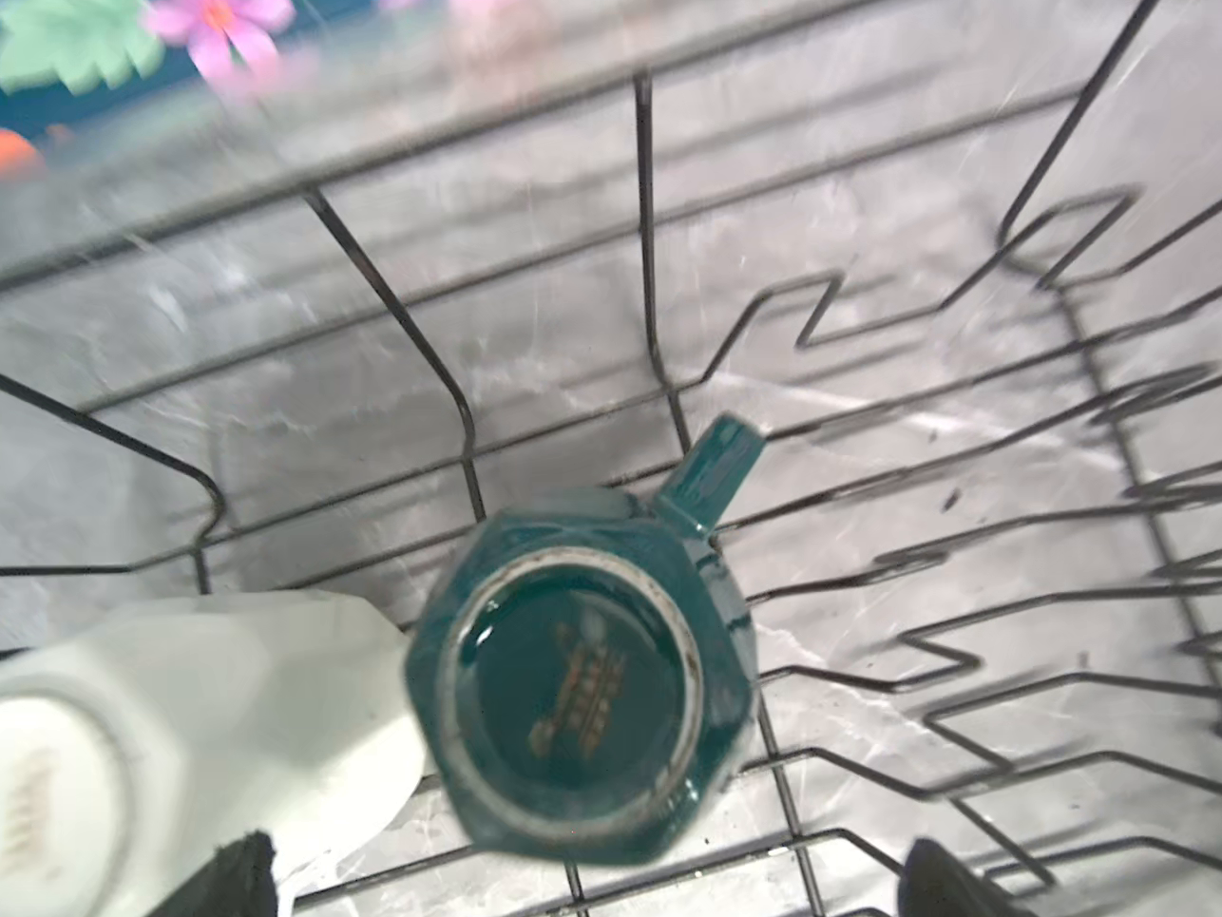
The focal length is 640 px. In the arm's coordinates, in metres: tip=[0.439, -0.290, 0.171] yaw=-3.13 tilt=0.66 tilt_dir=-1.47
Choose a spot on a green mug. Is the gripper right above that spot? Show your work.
Green mug: pixel (580, 688)
Going straight down, the gripper lands at: (586, 855)
Error right in the picture ≈ -0.002 m
Error up in the picture ≈ 0.026 m
Picture right, in the arm's axes = (cos(yaw), sin(yaw)) = (cos(-3.13), sin(-3.13)) = (-1.000, -0.012)
Picture up, in the arm's axes = (-sin(yaw), cos(yaw)) = (0.012, -1.000)
Move = error right * picture right + error up * picture up = -0.002 * (-1.000, -0.012) + 0.026 * (0.012, -1.000) = (0.002, -0.026) m
Target = tip + move = (0.439, -0.290) + (0.002, -0.026) = (0.441, -0.316) m
Length of the move = sqrt(0.002^2 + (-0.026)^2) = 0.026 m
Lined up (within 0.02 m)? 0.026 >= 0.02, so no
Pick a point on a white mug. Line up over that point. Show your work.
White mug: pixel (105, 767)
Going straight down, the gripper lands at: (586, 855)
Error right in the picture ≈ -0.088 m
Error up in the picture ≈ 0.013 m
Picture right, in the arm's axes = (cos(yaw), sin(yaw)) = (cos(-3.13), sin(-3.13)) = (-1.000, -0.012)
Picture up, in the arm's axes = (-sin(yaw), cos(yaw)) = (0.012, -1.000)
Move = error right * picture right + error up * picture up = -0.088 * (-1.000, -0.012) + 0.013 * (0.012, -1.000) = (0.088, -0.012) m
Target = tip + move = (0.439, -0.290) + (0.088, -0.012) = (0.527, -0.302) m
Length of the move = sqrt(0.088^2 + (-0.012)^2) = 0.089 m
Lined up before moving (within 0.02 m)? 0.089 >= 0.02, so no
